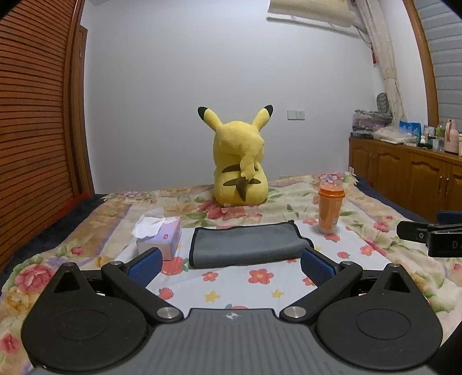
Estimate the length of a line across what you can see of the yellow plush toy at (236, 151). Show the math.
Real size ≈ 35.4 cm
Edges: (235, 120), (238, 205)
Size in the image = √((238 - 235)² + (205 - 120)²) = 85 px
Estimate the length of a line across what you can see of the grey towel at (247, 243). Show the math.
Real size ≈ 29.5 cm
Edges: (190, 248), (308, 239)
Size in the image = √((308 - 190)² + (248 - 239)²) = 118 px
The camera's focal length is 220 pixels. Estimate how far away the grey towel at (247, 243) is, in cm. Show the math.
Distance from the camera = focal length × real size / size in the image = 220 × 29.5 / 118 = 55.0 cm
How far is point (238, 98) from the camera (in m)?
1.70
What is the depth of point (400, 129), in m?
1.35
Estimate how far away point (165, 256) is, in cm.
49.3
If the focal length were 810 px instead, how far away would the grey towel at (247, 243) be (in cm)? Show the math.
Distance from the camera = focal length × real size / size in the image = 810 × 29.5 / 118 = 202.5 cm
